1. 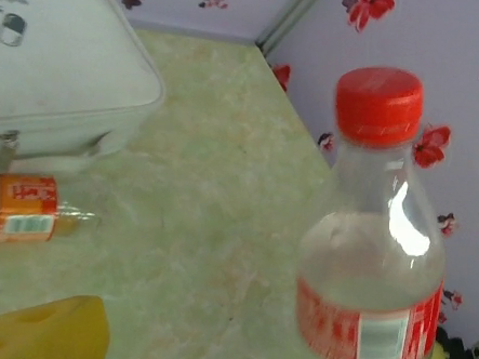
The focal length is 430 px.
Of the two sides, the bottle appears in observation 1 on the right.
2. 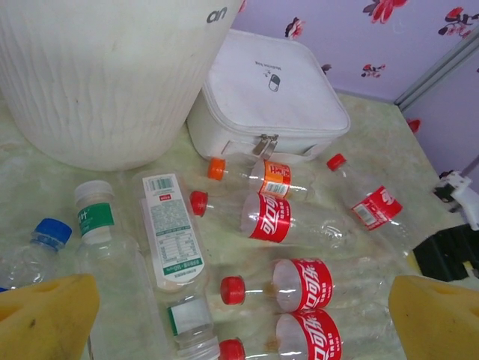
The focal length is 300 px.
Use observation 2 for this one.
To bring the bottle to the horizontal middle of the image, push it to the right.
